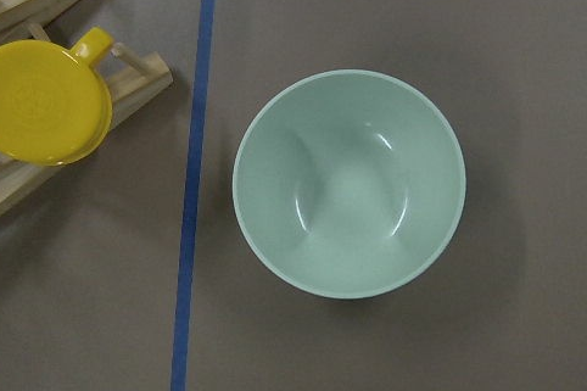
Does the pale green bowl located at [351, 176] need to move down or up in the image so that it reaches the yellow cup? up
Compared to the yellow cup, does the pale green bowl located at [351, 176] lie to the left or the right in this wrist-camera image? right
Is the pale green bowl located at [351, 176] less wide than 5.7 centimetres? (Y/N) N
